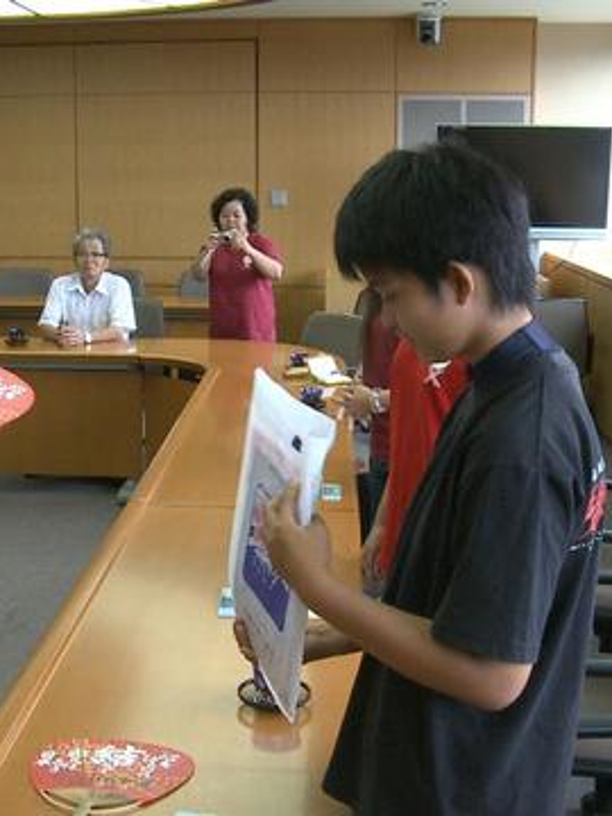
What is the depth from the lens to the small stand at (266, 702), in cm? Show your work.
Edge pixels: (238, 685), (308, 703)
Real size parallel to the image plane ≈ 10.7 cm
Apparent size = √((308 - 238)² + (703 - 685)²) = 72 px
Focal length ≈ 1250 px
Distance = focal length · real size / apparent size = 1250 · 10.7 / 72 = 185.8 cm
